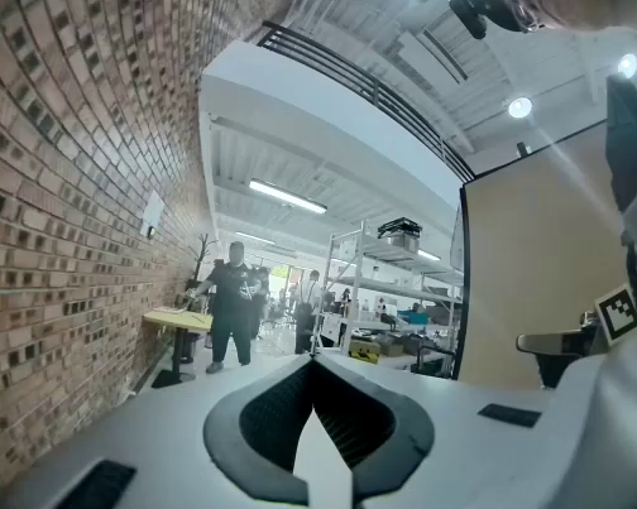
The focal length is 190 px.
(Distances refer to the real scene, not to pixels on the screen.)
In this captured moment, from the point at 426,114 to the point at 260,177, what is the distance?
14.467 feet

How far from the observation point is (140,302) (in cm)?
119.7

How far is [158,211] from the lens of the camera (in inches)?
48.30

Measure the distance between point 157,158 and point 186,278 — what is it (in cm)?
243.4

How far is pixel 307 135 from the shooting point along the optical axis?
155.6 cm

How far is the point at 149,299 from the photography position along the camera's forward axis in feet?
4.548

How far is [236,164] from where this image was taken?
2733 millimetres

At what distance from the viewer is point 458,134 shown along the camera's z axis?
13.634 ft

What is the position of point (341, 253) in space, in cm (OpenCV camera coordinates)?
(26.9, -1.5, 219.5)

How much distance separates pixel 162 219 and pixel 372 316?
2221 millimetres

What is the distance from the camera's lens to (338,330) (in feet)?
5.968

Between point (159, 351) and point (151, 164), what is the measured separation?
2056 millimetres

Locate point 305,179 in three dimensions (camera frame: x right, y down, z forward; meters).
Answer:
(-0.205, -1.168, 2.880)

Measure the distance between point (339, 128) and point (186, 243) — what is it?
92.63 inches

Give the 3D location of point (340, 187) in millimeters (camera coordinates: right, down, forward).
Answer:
(358, -1085, 2997)

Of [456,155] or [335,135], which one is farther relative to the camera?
[456,155]

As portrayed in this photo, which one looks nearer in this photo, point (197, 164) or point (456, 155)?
point (197, 164)

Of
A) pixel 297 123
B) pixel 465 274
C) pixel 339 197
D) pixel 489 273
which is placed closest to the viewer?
pixel 489 273

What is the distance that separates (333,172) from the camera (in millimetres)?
2637

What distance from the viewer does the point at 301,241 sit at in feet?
15.996

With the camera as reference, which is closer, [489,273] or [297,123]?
[489,273]

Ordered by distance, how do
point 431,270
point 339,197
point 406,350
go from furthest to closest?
1. point 339,197
2. point 431,270
3. point 406,350

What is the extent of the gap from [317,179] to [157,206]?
223.9 centimetres
